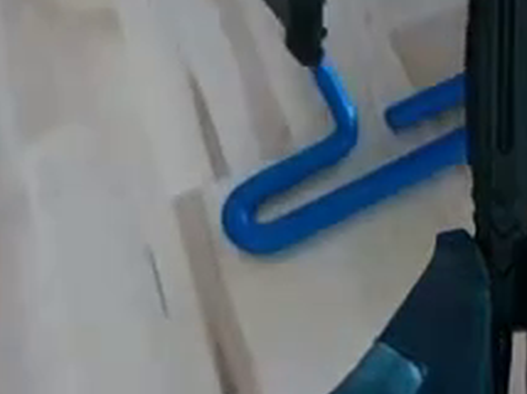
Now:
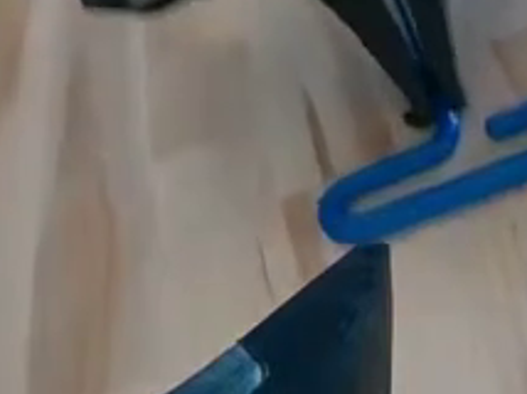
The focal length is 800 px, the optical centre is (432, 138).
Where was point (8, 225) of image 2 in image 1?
out of view
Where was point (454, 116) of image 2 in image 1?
[351, 109]
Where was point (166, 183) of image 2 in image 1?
[35, 172]
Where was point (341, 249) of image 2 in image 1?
[248, 259]
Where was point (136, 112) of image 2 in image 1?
out of view
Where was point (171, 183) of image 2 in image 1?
[41, 172]
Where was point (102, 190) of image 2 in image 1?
out of view
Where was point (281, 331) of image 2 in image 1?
on the gripper
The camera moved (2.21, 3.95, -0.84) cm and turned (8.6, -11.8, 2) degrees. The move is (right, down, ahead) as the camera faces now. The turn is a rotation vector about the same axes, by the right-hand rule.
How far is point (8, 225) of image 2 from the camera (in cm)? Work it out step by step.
Same point in image 1: out of view, so can't triangulate
Depth ≈ 29.4 cm
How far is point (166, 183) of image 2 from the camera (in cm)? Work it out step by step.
Same point in image 1: (35, 172)
Lens distortion: small
Corrected for the turn = (35, 172) rotated by (-8.6, 11.8, -2) degrees = (222, 298)
Parallax in y = 298 − 183 = 115 px
Pixels from centre = 298 − 138 = 160 px
Depth = (focal length × move down − pixels from centre × move ahead) / parallax = (800 × 3.95 − 160 × (-0.84)) / 115 = (3160 − (-134.4)) / 115 = 3294.4 / 115 = 28.6 cm
